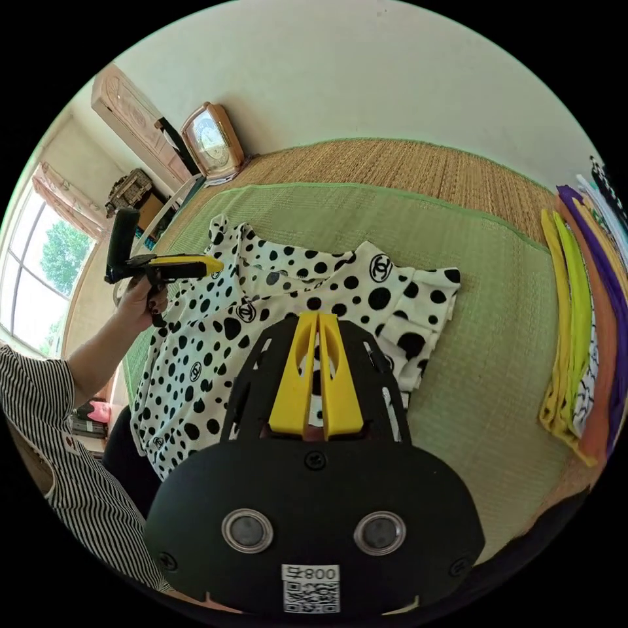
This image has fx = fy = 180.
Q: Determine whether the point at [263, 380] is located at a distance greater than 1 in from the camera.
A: yes
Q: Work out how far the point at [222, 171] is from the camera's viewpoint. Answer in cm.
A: 54.1 cm
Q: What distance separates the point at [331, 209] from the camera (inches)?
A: 10.3 in
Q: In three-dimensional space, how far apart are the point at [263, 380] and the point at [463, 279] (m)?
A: 0.214 m
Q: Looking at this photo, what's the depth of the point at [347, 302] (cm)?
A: 19.5 cm
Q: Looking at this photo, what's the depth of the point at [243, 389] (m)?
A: 0.070 m
